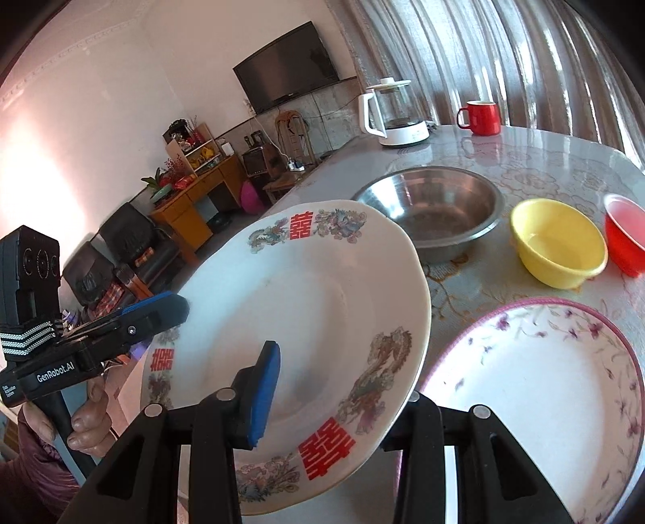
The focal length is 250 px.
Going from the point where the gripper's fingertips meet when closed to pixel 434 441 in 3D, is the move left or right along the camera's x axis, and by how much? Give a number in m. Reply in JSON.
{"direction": "right", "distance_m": 0.031}

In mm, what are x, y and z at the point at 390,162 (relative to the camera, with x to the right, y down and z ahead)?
(157, -255, 470)

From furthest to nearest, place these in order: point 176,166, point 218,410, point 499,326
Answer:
point 176,166
point 499,326
point 218,410

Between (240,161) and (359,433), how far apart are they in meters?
3.08

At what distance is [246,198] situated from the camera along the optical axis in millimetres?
2609

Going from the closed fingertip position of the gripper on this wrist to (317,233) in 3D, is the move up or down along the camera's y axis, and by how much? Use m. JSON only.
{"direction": "up", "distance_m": 0.068}

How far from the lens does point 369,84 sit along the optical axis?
4.352 ft

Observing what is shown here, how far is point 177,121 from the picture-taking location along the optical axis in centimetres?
217.7

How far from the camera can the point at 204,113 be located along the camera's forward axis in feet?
7.47

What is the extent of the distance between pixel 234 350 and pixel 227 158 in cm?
296.8

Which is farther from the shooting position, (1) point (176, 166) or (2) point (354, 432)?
(1) point (176, 166)

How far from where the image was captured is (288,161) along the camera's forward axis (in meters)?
2.13

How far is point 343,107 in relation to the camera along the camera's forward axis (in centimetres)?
165.5

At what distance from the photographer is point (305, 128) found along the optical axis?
192.4 centimetres

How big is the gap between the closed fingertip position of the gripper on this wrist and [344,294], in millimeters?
32

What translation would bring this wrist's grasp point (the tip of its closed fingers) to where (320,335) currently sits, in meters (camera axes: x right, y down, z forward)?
(0.001, -0.008, 0.001)

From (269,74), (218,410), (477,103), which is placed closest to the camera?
(218,410)

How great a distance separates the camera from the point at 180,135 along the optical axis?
2.33 meters

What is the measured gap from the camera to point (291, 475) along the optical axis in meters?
0.07

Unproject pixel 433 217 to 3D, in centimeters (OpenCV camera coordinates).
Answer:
(14.2, -7.8, 27.2)

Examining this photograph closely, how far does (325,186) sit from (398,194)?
0.774ft

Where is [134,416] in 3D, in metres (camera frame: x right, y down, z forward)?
(-0.250, 0.185, 0.232)

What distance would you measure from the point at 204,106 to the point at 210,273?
3154mm

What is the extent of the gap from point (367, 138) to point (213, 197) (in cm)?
267.8

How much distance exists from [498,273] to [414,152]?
1.319ft

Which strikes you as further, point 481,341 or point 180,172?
point 180,172
